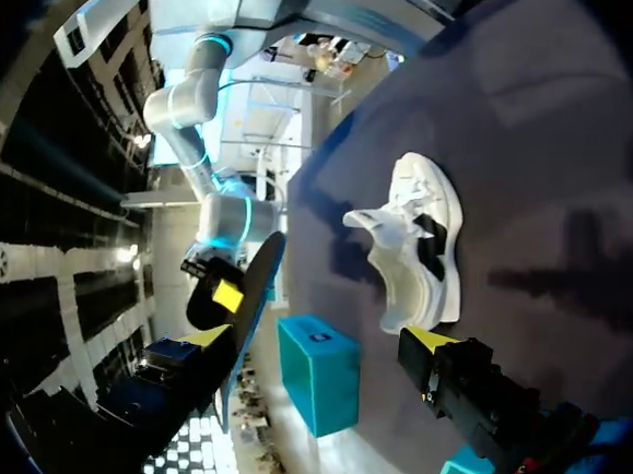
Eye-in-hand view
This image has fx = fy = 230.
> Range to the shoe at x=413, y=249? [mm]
That's 286 millimeters.
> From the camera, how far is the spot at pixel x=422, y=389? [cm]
Maybe 7.4 centimeters.
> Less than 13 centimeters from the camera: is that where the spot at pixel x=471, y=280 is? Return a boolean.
false
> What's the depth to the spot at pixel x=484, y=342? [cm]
It's about 24.2 centimeters away.
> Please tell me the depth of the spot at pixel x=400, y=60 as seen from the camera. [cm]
Maybe 86.3 centimeters.
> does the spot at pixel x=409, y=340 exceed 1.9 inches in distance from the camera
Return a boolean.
true
